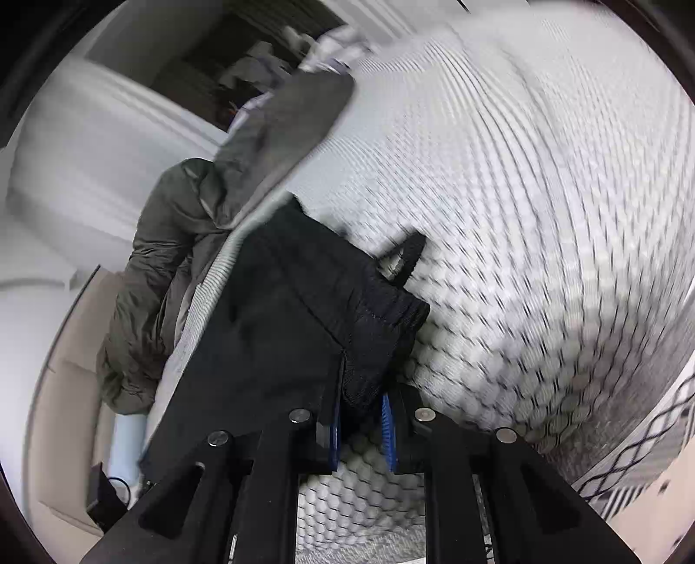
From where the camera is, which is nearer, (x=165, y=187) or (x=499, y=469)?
(x=499, y=469)

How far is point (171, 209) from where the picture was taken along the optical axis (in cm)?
72.8

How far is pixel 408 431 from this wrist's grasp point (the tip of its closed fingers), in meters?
0.058

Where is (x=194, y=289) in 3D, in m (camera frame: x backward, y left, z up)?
(-0.851, 0.604, 0.034)

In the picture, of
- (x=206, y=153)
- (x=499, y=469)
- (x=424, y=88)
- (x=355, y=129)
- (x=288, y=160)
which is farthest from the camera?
(x=206, y=153)

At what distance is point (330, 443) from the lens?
0.226ft

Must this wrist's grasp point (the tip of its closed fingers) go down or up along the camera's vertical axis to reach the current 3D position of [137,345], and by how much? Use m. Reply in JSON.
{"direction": "down", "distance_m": 0.138}

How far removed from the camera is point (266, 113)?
758mm

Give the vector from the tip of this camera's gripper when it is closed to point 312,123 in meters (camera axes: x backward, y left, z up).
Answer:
(-0.401, 0.113, 0.453)

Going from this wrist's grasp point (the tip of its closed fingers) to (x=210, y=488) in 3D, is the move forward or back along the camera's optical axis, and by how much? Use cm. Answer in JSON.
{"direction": "back", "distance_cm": 8.5}

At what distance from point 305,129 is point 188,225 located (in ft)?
1.733

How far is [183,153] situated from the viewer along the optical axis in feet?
4.521

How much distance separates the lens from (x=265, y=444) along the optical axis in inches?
2.45

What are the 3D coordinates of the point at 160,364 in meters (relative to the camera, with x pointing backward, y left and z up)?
(-0.793, 0.760, -0.252)

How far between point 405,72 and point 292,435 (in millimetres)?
517

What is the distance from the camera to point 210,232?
29.99 inches

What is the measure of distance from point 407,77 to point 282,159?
336mm

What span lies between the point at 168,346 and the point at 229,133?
1001 millimetres

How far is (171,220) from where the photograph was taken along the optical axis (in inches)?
29.92

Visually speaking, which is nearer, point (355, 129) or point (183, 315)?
point (355, 129)

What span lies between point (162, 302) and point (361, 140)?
93.4cm

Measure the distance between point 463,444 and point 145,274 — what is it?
113.6 centimetres

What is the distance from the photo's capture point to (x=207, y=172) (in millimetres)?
731

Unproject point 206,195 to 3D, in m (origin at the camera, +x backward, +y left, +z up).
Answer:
(-0.714, 0.490, 0.333)

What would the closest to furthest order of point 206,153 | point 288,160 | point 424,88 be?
point 424,88 < point 288,160 < point 206,153

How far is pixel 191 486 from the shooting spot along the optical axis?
45 mm

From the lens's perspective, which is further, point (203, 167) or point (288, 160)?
point (203, 167)
